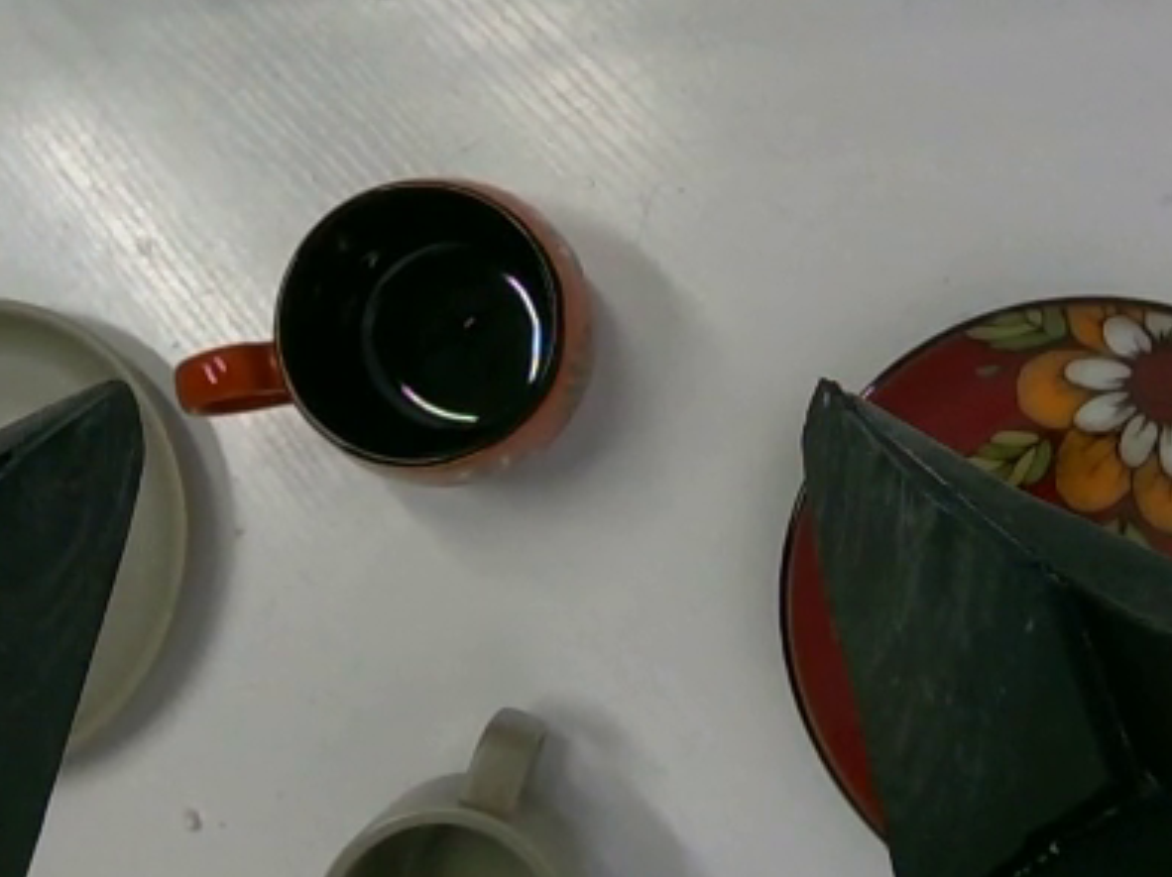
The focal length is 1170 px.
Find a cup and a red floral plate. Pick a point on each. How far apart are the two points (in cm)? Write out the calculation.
Cup: pixel (429, 343), depth ≈ 33.6 cm
Red floral plate: pixel (1155, 423), depth ≈ 30.5 cm
Difference across the image ≈ 19.3 cm
Depth difference = 33.6 - 30.5 = 3.1 cm
Total distance = sqrt(difference across the image^2 + depth difference^2) = sqrt(19.3^2 + 3.1^2) = 19.5 cm
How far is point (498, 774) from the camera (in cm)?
28.7
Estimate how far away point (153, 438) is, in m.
0.353
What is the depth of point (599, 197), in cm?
34.5
